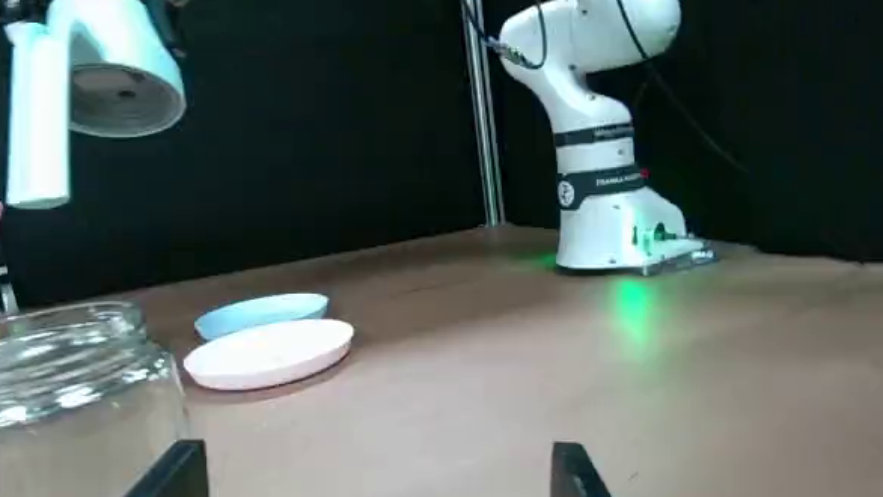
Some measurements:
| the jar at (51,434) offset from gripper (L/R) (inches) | left 3.6 |
